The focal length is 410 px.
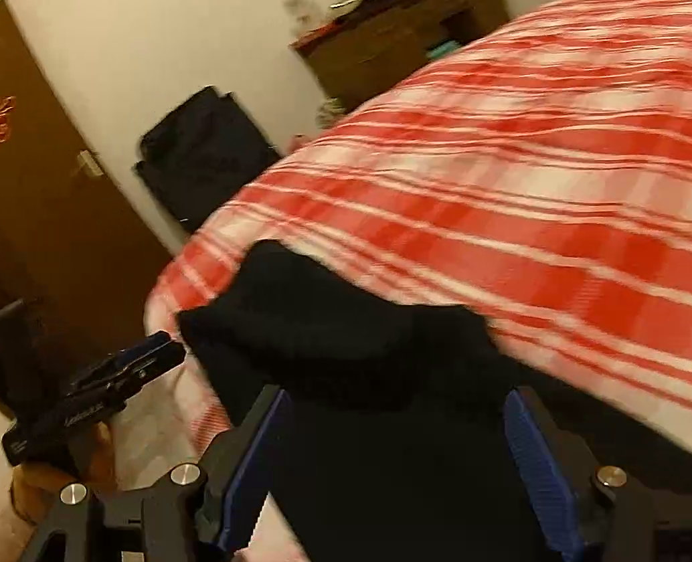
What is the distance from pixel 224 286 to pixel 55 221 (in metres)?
1.706

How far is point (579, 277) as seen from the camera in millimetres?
196

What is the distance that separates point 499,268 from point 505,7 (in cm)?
250.6

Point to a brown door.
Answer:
[3,172]

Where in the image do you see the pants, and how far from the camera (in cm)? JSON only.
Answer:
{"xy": [391, 359], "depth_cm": 20.1}

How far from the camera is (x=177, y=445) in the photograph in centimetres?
145.4

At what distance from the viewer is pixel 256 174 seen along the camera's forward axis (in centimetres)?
182.5

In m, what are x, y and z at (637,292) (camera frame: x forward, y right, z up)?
(0.167, 0.144, -0.005)

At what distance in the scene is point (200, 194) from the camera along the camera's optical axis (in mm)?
1792

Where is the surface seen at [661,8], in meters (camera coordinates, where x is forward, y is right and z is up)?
(0.491, 0.598, 0.548)

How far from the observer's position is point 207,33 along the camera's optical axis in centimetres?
175.1

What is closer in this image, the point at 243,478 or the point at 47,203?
the point at 243,478

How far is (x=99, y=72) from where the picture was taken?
5.105ft

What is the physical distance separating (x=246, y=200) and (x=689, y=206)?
49.9 centimetres

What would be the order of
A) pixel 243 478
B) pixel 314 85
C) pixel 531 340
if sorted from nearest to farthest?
pixel 243 478 → pixel 531 340 → pixel 314 85

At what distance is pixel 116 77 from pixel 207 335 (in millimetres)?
1939

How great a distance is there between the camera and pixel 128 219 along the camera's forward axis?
5.649 feet

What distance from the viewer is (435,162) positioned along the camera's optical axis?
383 mm

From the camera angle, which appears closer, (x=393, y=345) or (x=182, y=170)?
(x=393, y=345)
